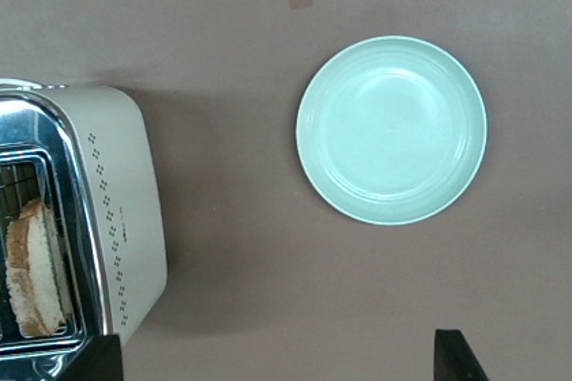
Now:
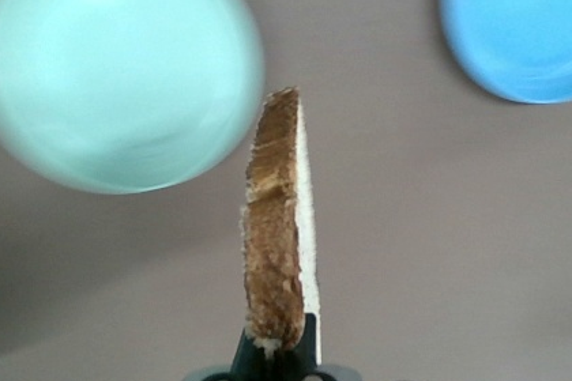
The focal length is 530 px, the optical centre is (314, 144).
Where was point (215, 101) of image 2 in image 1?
[444, 168]
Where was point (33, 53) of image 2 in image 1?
[327, 108]
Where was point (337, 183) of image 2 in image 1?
[518, 253]
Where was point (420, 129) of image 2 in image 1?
out of view
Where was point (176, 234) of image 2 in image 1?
[383, 267]
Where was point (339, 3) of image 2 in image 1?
[551, 114]
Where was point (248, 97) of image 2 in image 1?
[471, 170]
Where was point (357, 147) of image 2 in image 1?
[541, 228]
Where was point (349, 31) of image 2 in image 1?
[553, 136]
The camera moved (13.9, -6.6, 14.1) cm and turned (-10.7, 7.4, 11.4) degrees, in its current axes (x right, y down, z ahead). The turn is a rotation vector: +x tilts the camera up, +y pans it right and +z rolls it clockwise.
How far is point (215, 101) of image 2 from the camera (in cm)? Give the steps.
Match in image 1: (444, 168)
Lens distortion: small
Without the rotation = (444, 168) rotated by (10.7, -7.4, -11.4) degrees = (367, 50)
Disparity in x = 367 - 215 = 152 px
Pixels from centre = 367 - 314 = 53 px
Depth = (focal length * move right - pixels from centre * move ahead) / disparity = (530 * 13.9 - 53 * 14.1) / 152 = (7367 - 747.3) / 152 = 6619.7 / 152 = 43.6 cm
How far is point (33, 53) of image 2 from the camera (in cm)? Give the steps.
Match in image 1: (327, 108)
Lens distortion: small
Without the rotation = (327, 108) rotated by (10.7, -7.4, -11.4) degrees = (240, 11)
Disparity in x = 240 - 33 = 207 px
Pixels from centre = 240 - 314 = -74 px
Depth = (focal length * move right - pixels from centre * move ahead) / disparity = (530 * 13.9 - (-74) * 14.1) / 207 = (7367 - (-1043.4)) / 207 = 8410.4 / 207 = 40.6 cm
